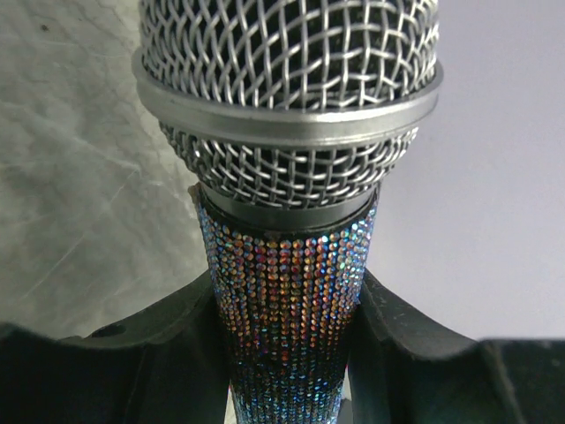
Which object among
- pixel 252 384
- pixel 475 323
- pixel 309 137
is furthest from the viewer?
pixel 475 323

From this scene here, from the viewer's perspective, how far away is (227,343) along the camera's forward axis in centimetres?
9.6

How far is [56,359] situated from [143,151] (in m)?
0.15

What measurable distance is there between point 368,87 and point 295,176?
1.9 cm

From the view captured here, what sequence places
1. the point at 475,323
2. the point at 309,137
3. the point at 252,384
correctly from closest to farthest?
the point at 309,137 → the point at 252,384 → the point at 475,323

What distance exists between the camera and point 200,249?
0.22 meters

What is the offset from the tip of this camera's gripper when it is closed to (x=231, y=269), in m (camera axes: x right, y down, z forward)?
(-0.015, -0.006, -0.064)

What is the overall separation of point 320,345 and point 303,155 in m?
0.05

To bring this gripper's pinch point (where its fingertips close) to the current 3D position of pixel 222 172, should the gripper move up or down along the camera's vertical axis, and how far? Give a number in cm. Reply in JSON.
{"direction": "up", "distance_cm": 2.5}

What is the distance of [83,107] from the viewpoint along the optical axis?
14.9cm

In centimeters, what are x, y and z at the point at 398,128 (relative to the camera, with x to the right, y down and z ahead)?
(2.0, -1.5, 6.5)

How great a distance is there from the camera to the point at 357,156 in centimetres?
6.6

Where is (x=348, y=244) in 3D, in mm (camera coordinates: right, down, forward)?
(14, 7, 81)

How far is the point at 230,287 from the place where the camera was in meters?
0.09

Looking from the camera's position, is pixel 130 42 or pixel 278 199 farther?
pixel 130 42

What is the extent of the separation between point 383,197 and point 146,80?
1.137 feet

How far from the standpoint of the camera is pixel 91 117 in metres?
0.15

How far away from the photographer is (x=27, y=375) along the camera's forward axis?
3.7 cm

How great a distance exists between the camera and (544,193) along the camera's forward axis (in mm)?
290

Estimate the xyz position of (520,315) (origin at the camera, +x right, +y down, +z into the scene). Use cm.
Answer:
(25.1, 10.9, 38.1)

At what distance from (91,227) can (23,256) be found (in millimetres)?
26

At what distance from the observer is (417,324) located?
78mm

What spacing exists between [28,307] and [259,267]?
0.12 metres

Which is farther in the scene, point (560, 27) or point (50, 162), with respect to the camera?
point (560, 27)

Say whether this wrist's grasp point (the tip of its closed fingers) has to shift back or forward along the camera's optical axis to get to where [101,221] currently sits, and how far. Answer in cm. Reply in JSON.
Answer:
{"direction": "forward", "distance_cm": 1.9}

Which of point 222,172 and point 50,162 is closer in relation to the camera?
point 222,172

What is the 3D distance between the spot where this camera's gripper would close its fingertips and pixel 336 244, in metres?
0.07
